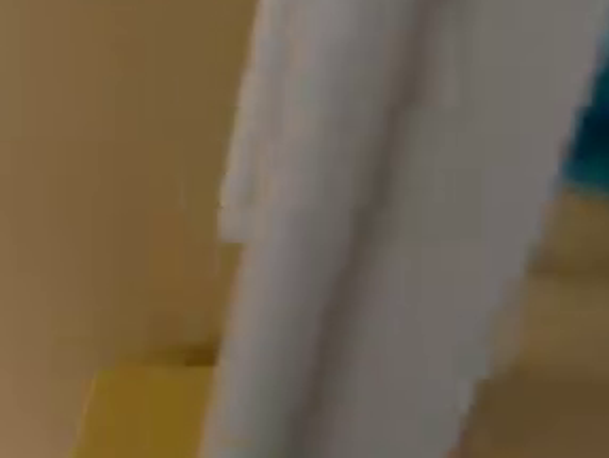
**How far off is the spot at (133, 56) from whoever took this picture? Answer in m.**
0.086 m

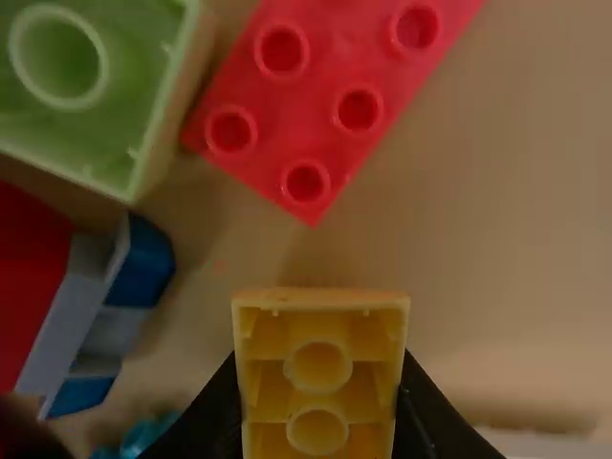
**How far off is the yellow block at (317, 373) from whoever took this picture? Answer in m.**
0.077 m

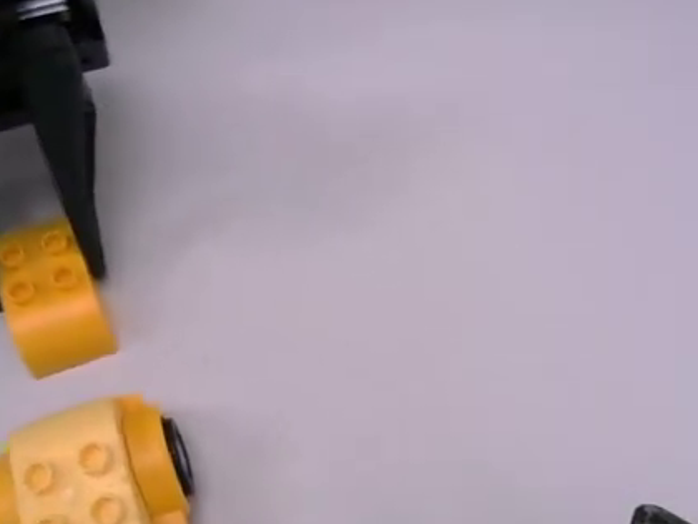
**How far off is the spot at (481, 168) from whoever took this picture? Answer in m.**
0.295 m

